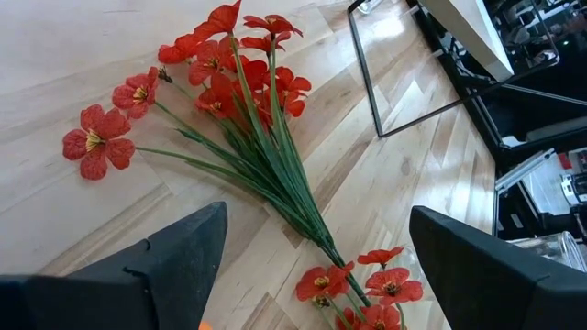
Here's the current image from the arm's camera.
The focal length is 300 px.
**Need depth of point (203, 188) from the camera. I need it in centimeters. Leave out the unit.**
19.5

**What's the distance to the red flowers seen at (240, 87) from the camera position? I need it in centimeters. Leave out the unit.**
19.2

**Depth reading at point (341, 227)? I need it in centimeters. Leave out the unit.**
27.4

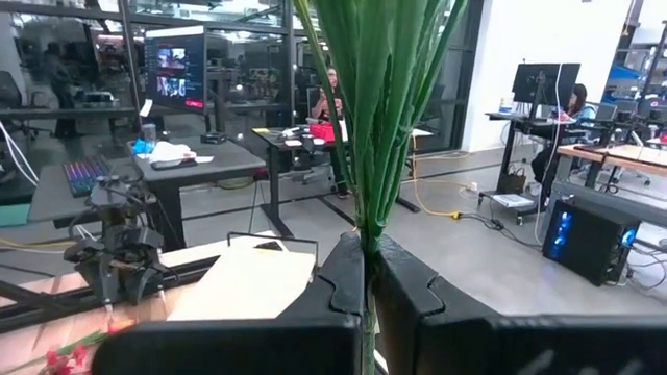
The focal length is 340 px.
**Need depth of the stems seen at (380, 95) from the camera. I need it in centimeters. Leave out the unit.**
8.5

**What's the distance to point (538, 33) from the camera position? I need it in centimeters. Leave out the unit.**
504.8

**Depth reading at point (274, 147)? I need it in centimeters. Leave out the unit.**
269.4

